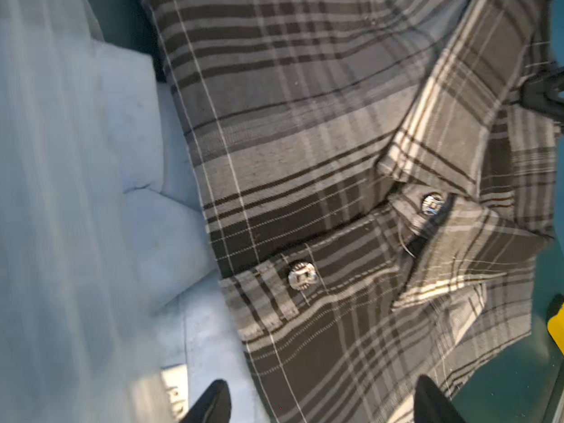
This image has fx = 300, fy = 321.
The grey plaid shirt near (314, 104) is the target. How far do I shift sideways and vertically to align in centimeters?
0.4 left / 5.7 up
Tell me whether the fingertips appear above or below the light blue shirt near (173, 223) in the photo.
below
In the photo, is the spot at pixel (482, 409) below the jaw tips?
yes
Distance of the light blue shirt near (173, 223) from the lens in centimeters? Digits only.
14.0
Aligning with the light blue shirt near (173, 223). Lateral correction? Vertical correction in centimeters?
6.8 left / 1.3 up
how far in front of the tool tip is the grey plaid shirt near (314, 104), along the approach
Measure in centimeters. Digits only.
8.6
